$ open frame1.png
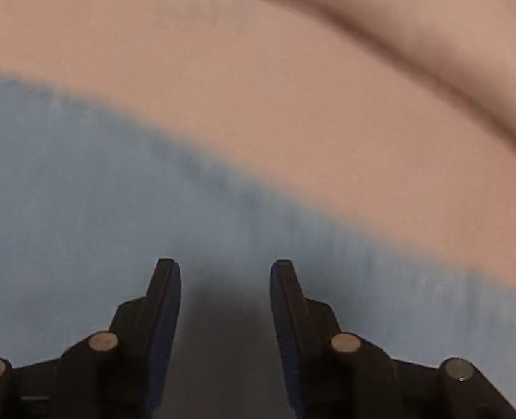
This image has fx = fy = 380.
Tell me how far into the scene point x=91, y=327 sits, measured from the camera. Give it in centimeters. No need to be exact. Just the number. 18
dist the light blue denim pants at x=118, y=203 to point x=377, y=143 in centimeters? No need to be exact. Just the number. 18
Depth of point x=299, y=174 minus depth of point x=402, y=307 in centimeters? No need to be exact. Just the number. 3
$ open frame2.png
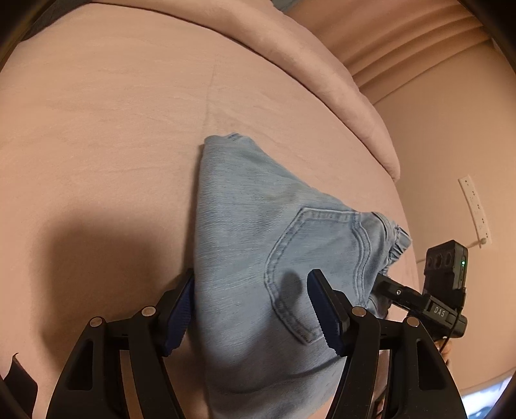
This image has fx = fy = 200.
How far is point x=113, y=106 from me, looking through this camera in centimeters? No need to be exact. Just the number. 9
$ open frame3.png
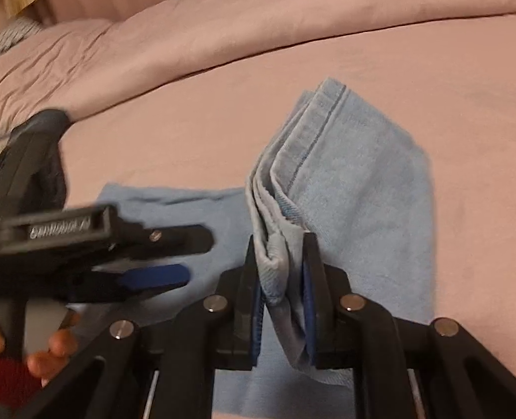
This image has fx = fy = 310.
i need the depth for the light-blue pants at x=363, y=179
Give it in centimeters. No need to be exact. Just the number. 17
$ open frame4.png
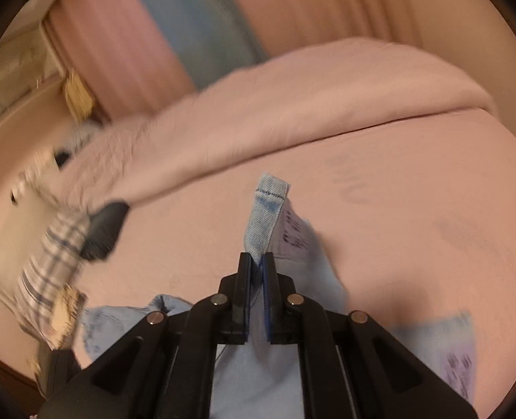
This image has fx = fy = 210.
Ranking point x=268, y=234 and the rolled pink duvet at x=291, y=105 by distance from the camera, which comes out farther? rolled pink duvet at x=291, y=105
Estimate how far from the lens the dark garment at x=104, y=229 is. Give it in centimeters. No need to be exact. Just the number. 54
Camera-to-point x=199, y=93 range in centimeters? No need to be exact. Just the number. 106
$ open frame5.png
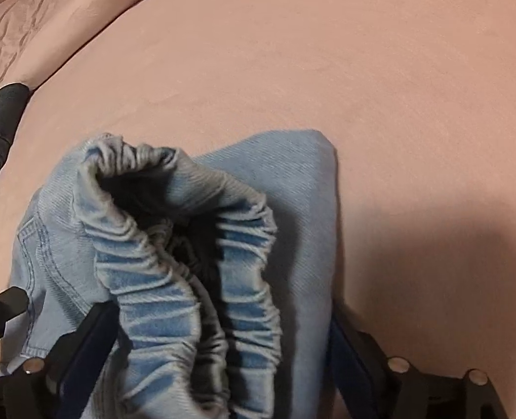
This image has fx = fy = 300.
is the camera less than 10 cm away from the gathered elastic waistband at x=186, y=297 Yes.
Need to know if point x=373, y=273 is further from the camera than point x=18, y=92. No.
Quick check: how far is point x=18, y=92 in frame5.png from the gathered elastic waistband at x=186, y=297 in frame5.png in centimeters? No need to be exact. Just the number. 66
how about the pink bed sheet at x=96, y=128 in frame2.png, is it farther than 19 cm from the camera No.
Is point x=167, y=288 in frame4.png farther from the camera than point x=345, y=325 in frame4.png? Yes.
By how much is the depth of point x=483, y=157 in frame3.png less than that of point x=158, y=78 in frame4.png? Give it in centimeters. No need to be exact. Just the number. 83
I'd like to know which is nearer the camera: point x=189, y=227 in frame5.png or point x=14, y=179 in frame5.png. point x=189, y=227 in frame5.png
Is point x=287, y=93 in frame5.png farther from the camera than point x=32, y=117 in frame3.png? No.
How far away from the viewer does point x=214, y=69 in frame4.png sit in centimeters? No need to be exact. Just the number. 99
